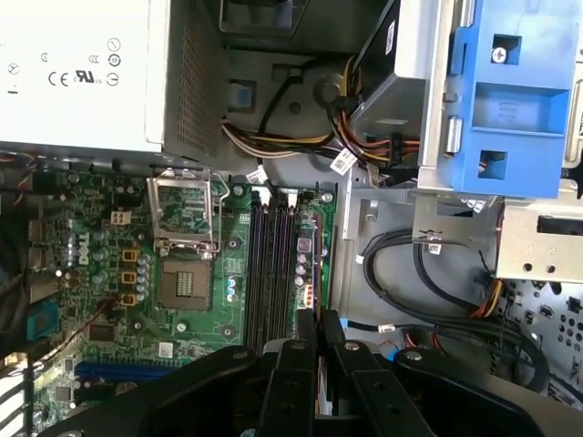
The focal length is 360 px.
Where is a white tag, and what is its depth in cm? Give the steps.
Position in the image: (344, 159)
Endpoints: (335, 171), (351, 153)
Size in pixels = sqrt((351 - 335)^2 + (171 - 153)^2) = 24 px
Actual size: about 1.7 cm
Distance = focal length * actual size / size in pixels = 360 * 1.7 / 24 = 25.5 cm
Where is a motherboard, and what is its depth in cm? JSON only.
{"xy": [158, 272], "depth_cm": 29.6}
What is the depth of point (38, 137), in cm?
14.6
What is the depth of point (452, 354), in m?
0.31
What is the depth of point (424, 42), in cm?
14.3
